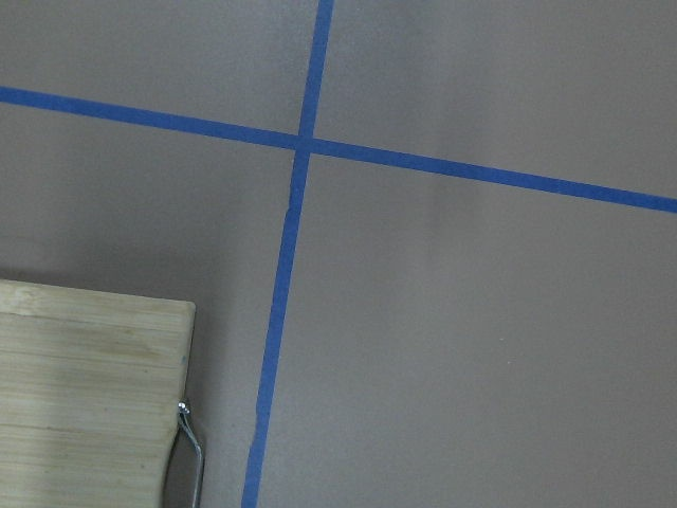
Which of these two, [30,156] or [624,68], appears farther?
[624,68]

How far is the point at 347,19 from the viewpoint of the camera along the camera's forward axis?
33.9 centimetres

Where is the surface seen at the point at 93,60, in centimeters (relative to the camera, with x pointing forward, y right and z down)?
(32.2, -16.2, -12.6)

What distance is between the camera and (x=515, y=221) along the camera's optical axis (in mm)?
349

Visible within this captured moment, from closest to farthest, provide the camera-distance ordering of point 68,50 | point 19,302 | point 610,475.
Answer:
1. point 19,302
2. point 68,50
3. point 610,475

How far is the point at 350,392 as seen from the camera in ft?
1.10

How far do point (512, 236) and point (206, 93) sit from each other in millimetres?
234

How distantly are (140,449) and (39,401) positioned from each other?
0.221 ft

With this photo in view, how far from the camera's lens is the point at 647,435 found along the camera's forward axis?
1.173 ft

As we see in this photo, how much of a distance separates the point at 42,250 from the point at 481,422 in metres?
0.32

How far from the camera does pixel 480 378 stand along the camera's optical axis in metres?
0.35

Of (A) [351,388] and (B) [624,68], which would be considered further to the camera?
(B) [624,68]

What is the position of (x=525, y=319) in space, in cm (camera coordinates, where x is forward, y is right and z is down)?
(34.9, 13.2, 4.8)

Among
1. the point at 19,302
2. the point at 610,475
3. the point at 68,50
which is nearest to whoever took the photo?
the point at 19,302

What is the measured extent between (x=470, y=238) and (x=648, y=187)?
0.14 metres

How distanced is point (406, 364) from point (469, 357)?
0.148 ft

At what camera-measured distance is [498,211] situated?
1.143 ft

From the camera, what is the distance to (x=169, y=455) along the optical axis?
312 mm

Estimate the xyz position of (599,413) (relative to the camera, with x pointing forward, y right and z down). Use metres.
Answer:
(0.354, 0.188, 0.117)

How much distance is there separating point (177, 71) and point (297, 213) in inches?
4.88

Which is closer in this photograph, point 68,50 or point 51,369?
point 51,369

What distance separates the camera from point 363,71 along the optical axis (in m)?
0.34

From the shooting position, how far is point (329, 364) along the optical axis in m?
0.34
